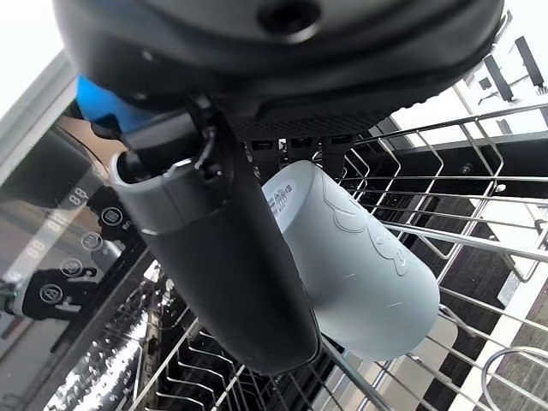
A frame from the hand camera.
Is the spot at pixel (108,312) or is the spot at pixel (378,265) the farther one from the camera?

The spot at pixel (108,312)

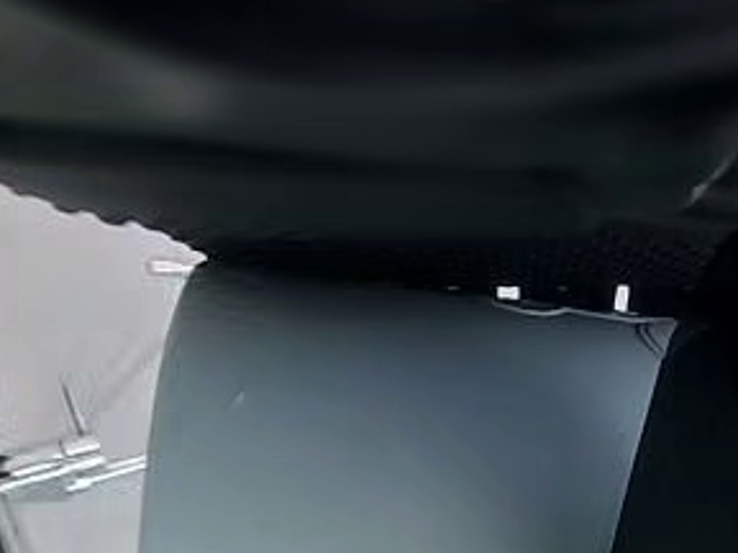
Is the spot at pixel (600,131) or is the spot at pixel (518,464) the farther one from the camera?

The spot at pixel (518,464)

